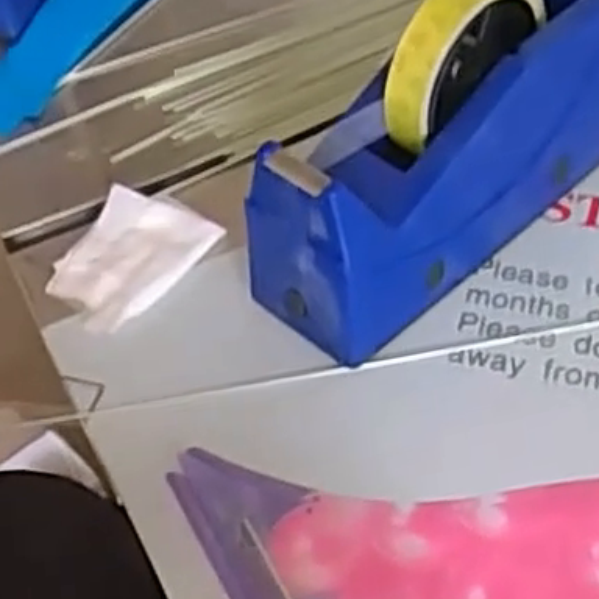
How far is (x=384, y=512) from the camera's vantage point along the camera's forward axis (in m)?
0.438

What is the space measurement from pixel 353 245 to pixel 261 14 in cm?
27.2

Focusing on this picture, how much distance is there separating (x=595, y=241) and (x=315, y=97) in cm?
18.2

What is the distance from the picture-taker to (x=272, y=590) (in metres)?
0.422

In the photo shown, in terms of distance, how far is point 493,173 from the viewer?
0.486 metres

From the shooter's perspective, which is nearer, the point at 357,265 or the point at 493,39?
the point at 357,265

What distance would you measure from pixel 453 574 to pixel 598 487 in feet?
0.239

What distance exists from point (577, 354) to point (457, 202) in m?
0.089

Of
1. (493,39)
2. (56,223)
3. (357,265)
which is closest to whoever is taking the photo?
(357,265)

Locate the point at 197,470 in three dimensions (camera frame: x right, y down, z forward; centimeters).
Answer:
(-4.4, 7.4, 46.1)

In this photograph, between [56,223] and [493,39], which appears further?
[56,223]

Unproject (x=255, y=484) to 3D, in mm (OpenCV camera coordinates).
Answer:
(-19, 79, 455)

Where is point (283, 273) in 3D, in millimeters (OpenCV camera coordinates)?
(-7, -11, 481)

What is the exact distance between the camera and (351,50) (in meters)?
0.643

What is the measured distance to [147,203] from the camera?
1.831 feet

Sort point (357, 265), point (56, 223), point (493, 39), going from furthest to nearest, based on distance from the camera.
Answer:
point (56, 223) → point (493, 39) → point (357, 265)

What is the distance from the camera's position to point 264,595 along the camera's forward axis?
0.424 m

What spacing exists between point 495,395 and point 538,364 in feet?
0.086

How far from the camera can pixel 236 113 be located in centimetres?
61.5

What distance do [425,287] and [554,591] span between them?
15.1cm

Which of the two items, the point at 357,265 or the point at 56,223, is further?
the point at 56,223

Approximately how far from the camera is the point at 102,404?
1.611ft

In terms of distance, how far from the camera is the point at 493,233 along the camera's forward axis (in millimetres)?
510
